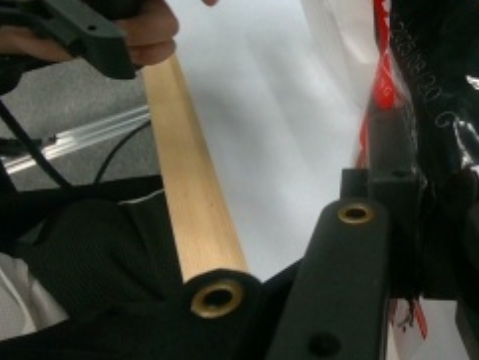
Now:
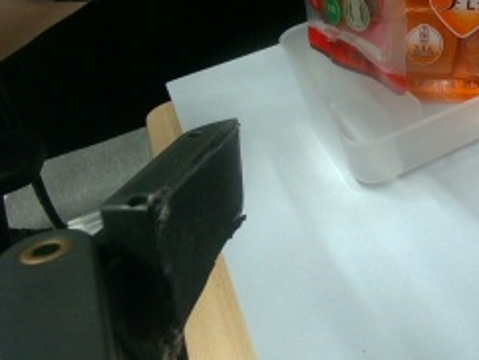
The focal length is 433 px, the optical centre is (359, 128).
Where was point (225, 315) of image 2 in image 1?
[219, 234]
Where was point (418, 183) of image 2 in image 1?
hidden
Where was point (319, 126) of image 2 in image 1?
[319, 46]
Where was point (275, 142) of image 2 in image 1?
[272, 60]
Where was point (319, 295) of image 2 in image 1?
[316, 219]
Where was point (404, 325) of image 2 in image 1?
hidden
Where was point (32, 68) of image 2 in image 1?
out of view
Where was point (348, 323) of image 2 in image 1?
hidden
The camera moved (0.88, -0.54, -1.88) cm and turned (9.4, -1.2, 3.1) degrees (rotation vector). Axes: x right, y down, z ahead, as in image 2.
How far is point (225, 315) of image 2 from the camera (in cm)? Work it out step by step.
In image 1: (219, 234)
Lens distortion: small
Corrected for the turn = (219, 234) rotated by (-9.4, 1.2, -3.1) degrees = (229, 320)
Parallax in y = 320 − 315 = 5 px, too small to triangulate
Depth by eye ≈ 27.3 cm
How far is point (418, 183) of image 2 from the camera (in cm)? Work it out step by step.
In image 1: hidden, so can't triangulate
Depth by eye ≈ 33.6 cm
